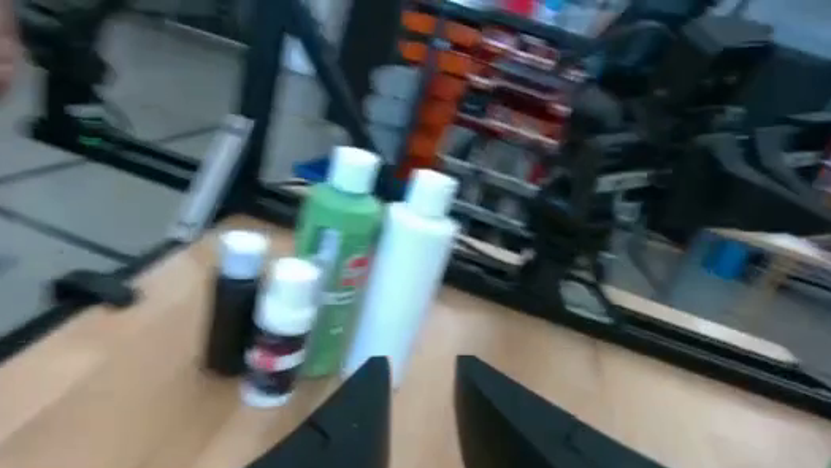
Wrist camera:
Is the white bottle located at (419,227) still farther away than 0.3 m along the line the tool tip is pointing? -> no
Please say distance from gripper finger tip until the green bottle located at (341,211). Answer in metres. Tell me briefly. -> Roughly 0.220 m.
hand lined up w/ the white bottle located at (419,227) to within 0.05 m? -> yes
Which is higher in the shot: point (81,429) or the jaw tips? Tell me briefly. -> In the shot, the jaw tips appear higher than point (81,429).
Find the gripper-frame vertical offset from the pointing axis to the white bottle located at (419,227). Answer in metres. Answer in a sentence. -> Move the gripper 0.023 m down.
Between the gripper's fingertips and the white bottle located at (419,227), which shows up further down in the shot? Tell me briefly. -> In the shot, the gripper's fingertips appear further down.
